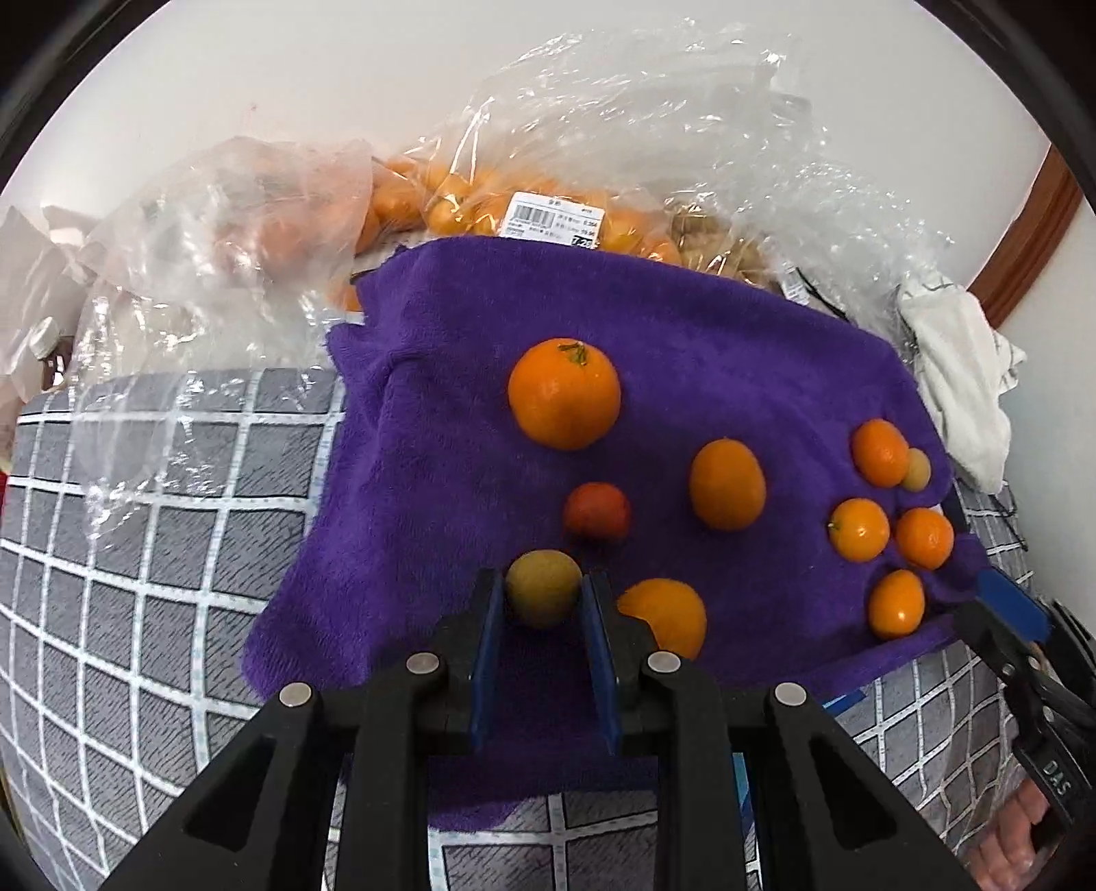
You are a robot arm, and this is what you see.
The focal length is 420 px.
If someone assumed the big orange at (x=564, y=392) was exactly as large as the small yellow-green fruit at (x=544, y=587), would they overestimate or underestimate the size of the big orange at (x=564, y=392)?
underestimate
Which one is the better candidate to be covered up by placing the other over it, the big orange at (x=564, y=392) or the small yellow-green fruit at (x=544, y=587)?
the small yellow-green fruit
